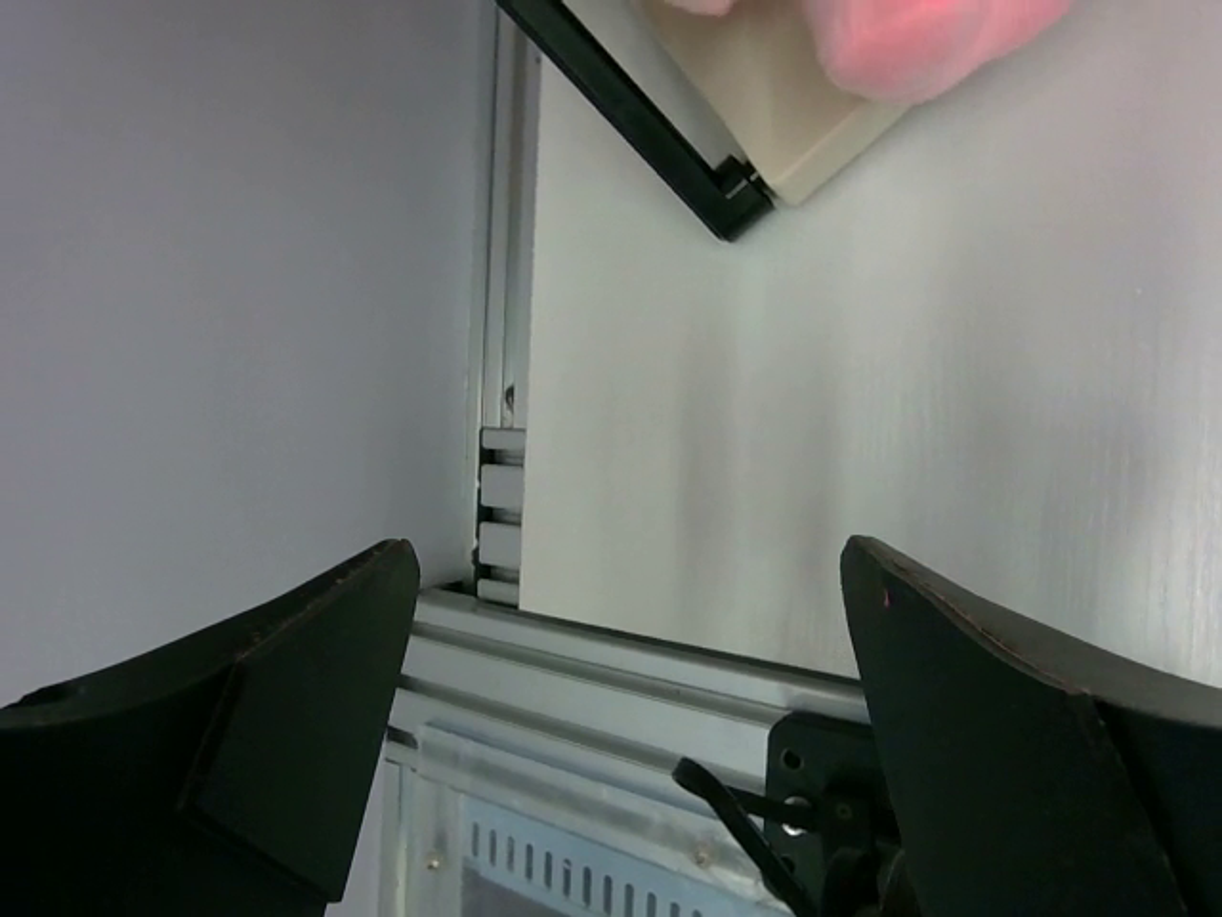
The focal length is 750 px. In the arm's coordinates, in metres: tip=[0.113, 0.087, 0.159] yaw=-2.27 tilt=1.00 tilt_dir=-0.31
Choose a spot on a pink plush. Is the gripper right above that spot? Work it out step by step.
Pink plush: pixel (884, 48)
Spot straight below the gripper: (831, 520)
Error right in the image ≈ 0.036 m
Error up in the image ≈ 0.130 m
Image right, in the arm's axes = (cos(yaw), sin(yaw)) = (cos(-2.27), sin(-2.27)) = (-0.644, -0.765)
Image up, in the arm's axes = (-sin(yaw), cos(yaw)) = (0.765, -0.644)
Move = error right × image right + error up × image up = 0.036 × (-0.644, -0.765) + 0.130 × (0.765, -0.644) = (0.076, -0.111) m
Goal = tip + move = (0.113, 0.087) + (0.076, -0.111) = (0.189, -0.024) m
Distance to move = √(0.076² + (-0.111)²) = 0.135 m
Lined up (within 0.02 m)? 0.135 ≥ 0.02, so no
